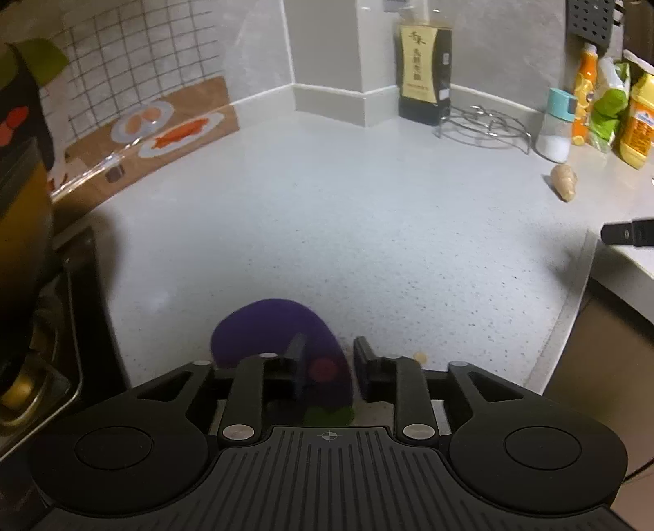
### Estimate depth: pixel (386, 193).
327 millimetres.

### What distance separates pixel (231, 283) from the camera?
255 millimetres.

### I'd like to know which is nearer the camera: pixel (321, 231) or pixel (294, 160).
Pixel (321, 231).

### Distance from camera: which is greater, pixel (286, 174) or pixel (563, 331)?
Pixel (286, 174).

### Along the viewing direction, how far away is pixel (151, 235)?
322 millimetres.

